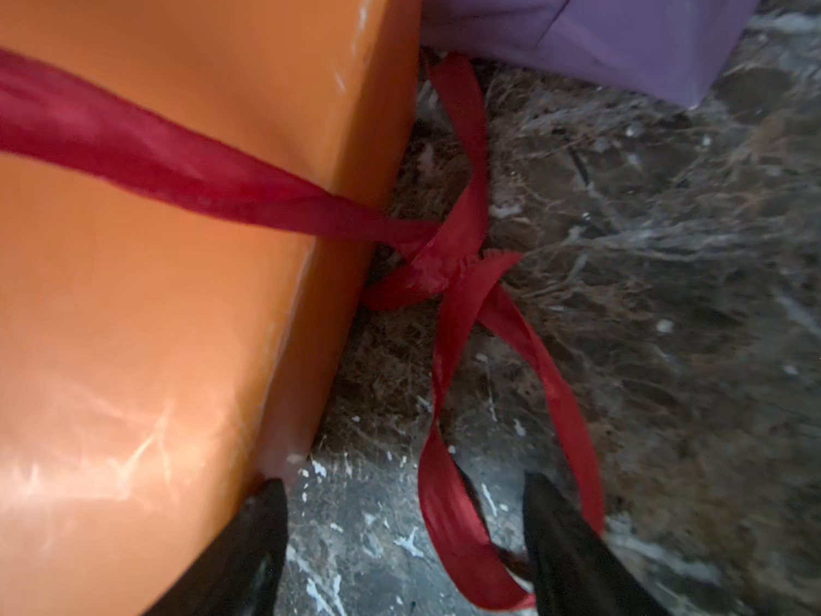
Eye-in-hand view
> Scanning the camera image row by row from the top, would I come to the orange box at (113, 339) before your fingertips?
yes
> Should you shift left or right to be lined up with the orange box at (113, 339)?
left
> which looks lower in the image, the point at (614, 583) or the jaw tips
the point at (614, 583)
